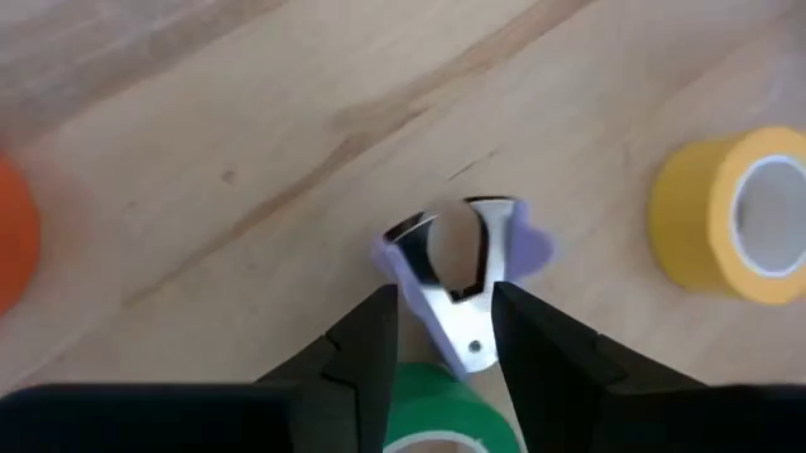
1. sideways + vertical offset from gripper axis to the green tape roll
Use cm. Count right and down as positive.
0, 3
